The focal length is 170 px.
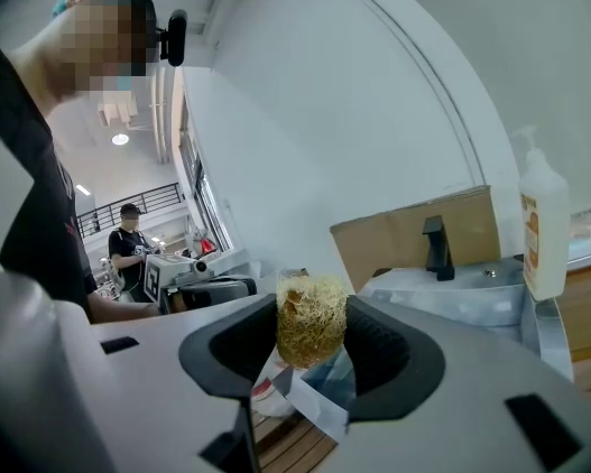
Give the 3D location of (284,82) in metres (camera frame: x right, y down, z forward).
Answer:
(-0.078, -0.762, 0.647)

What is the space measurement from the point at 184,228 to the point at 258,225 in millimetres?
6159

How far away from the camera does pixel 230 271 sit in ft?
4.080

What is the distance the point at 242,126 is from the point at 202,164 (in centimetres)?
153.5

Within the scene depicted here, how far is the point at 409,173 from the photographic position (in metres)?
0.432

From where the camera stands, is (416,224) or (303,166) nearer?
(416,224)

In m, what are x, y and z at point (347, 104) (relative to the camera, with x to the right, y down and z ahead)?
(0.180, -0.481, 0.489)

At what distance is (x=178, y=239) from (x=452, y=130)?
728.8 cm

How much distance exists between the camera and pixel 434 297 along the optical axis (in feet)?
1.147

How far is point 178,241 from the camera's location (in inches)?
226.58

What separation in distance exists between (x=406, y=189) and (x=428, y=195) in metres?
0.075

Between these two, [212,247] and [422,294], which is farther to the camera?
[212,247]

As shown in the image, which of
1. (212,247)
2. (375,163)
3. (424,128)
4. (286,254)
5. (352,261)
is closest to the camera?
(424,128)

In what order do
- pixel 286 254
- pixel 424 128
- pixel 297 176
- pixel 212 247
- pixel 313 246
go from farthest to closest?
pixel 212 247 → pixel 286 254 → pixel 313 246 → pixel 297 176 → pixel 424 128

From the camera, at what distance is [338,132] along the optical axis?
0.567m

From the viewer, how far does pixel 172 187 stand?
6.164m

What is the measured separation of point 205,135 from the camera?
1.792 metres

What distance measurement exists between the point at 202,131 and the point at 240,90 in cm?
129.4

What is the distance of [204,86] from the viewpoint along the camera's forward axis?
4.742 ft

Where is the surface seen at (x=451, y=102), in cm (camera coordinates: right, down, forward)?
(40.5, -34.6, 24.9)

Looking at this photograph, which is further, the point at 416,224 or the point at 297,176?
the point at 297,176

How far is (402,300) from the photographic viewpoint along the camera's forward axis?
1.427ft

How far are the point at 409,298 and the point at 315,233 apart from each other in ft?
1.855
